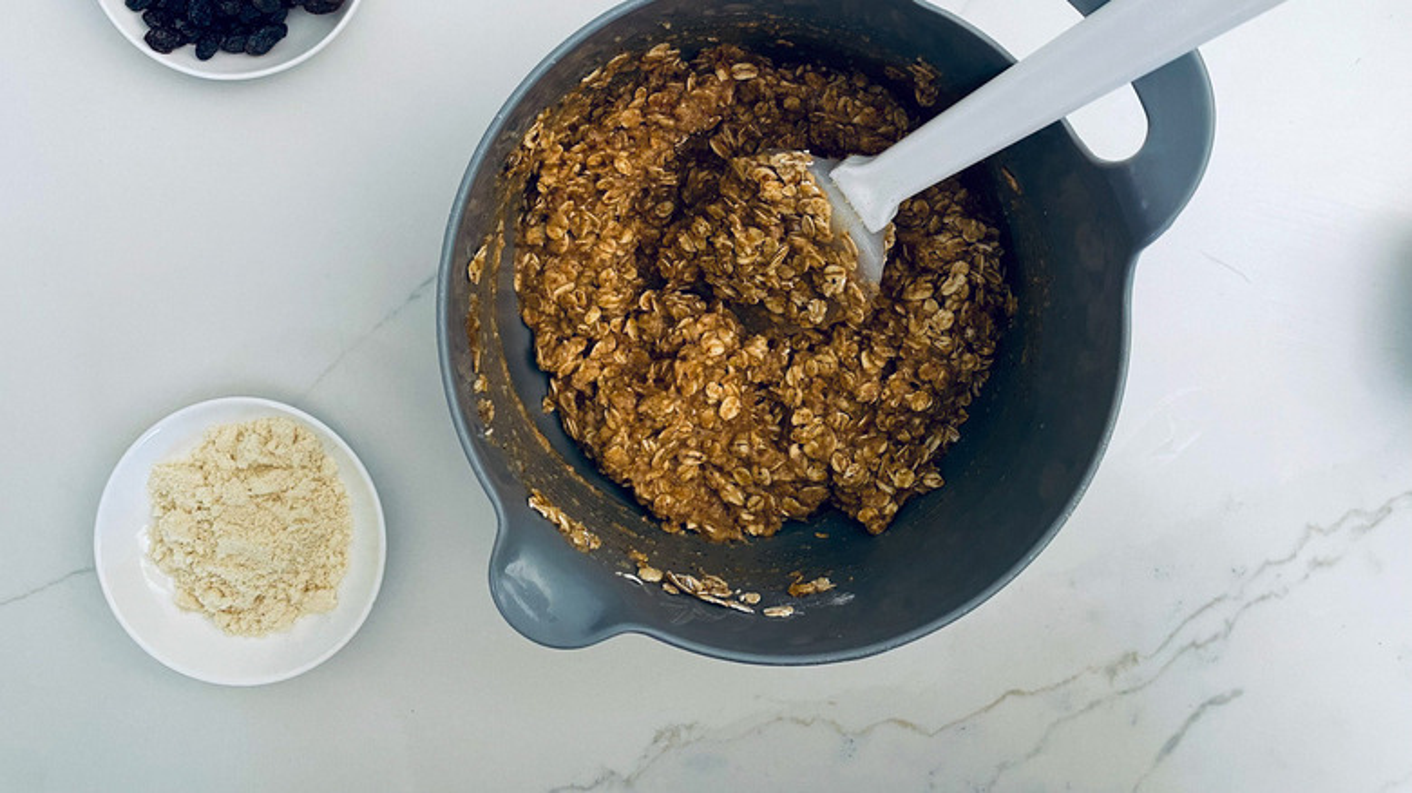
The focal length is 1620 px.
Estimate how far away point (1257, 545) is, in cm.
60.7
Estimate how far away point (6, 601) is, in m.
0.606
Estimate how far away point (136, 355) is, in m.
0.598
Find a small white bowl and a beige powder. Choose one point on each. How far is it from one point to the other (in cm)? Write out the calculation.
Small white bowl: pixel (156, 589), depth ~ 59.2 cm
Beige powder: pixel (252, 525), depth ~ 58.0 cm
Gap across the image ~ 4.5 cm
Depth gap = 59.2 - 58.0 = 1.2 cm
Straight-line distance = sqrt(gap across the image**2 + depth gap**2) = sqrt(4.5**2 + 1.2**2) = 4.7 cm
